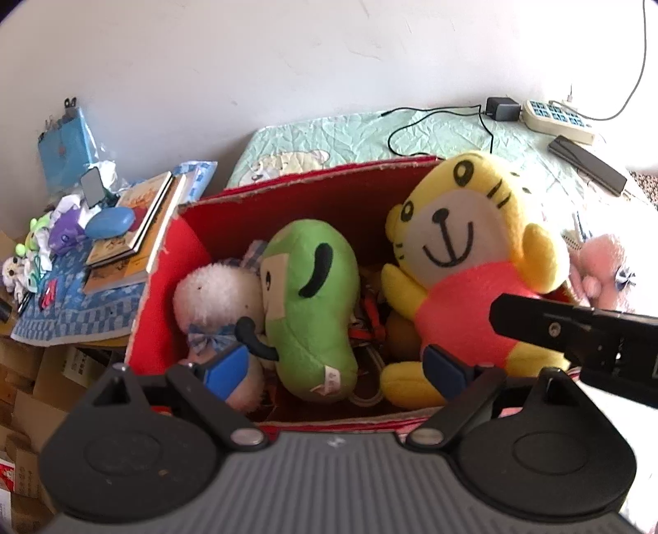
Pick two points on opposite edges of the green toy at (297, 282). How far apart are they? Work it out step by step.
Physical size: about 12.1 cm
Opposite edges: (295, 395), (299, 220)
Size in the image = sqrt((299 - 295)^2 + (395 - 220)^2) = 175 px
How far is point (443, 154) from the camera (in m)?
0.44
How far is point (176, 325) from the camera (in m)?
0.23
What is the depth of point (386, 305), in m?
0.26
